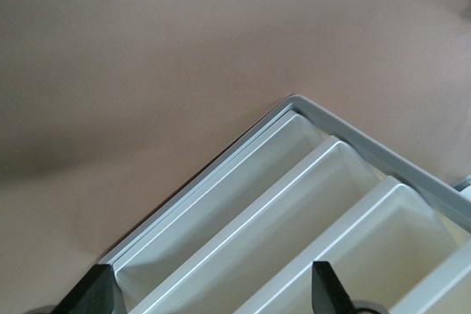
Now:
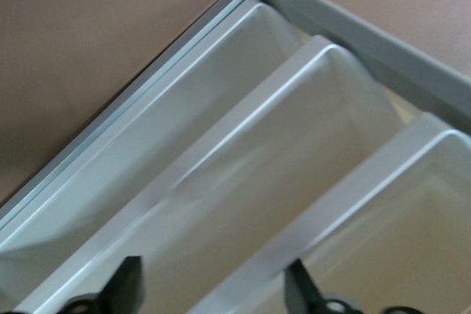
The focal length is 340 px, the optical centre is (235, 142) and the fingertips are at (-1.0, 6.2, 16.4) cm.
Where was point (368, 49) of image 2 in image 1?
[359, 144]
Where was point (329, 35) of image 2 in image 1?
[338, 135]
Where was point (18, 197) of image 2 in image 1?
[140, 229]
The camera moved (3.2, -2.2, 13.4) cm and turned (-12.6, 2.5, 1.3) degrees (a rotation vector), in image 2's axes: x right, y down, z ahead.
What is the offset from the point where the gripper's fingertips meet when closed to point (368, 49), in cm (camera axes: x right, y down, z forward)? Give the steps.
Same point in image 1: (359, 144)
Lens distortion: small
Corrected for the turn = (359, 144) rotated by (12.6, -2.5, -1.3) degrees = (344, 66)
Shift in x = 344 − 368 = -24 px
Pixels from centre = 344 − 235 = 109 px
Depth = (focal length × move right − pixels from centre × move ahead) ÷ shift = (340 × 3.2 − 109 × 13.4) ÷ (-24) = (1088 − 1460.6) ÷ (-24) = -372.6 ÷ (-24) = 15.5 cm
Right of the camera = (x − centre x) × depth ÷ focal length = (368 − 235) × 15.5 ÷ 340 = 6.1 cm
Down from the camera = (y − centre y) × depth ÷ focal length = (49 − 142) × 15.5 ÷ 340 = -4.2 cm
From the fingertips = (right, down, depth) − fingertips = (6.1, -4.2, 15.5) − (-1.0, 6.2, 16.4) = (7.1, -10.4, -0.9) cm
Between the fingers? no
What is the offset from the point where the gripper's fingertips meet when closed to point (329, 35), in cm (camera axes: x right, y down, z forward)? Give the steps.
Same point in image 1: (338, 135)
Lens distortion: small
Corrected for the turn = (338, 135) rotated by (12.6, -2.5, -1.3) degrees = (324, 57)
Shift in y = 57 − 35 = 22 px
Pixels from centre = 57 − 142 = -85 px
Depth = (focal length × move down − pixels from centre × move ahead) ÷ shift = (340 × (-2.2) − (-85) × 13.4) ÷ 22 = (-748 − (-1139)) ÷ 22 = 391 ÷ 22 = 17.8 cm
Right of the camera = (x − centre x) × depth ÷ focal length = (329 − 235) × 17.8 ÷ 340 = 4.9 cm
Down from the camera = (y − centre y) × depth ÷ focal length = (35 − 142) × 17.8 ÷ 340 = -5.6 cm
From the fingertips = (right, down, depth) − fingertips = (4.9, -5.6, 17.8) − (-1.0, 6.2, 16.4) = (5.9, -11.8, 1.4) cm
Between the fingers? no
